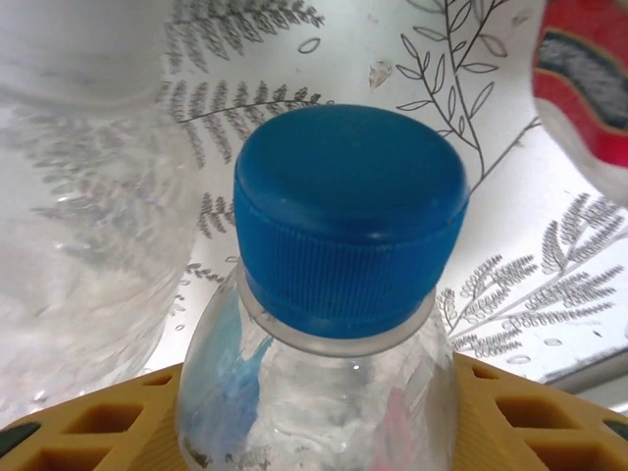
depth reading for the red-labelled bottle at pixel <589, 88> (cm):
4.6
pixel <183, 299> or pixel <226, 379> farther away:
pixel <183, 299>
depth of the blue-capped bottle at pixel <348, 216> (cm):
5.0
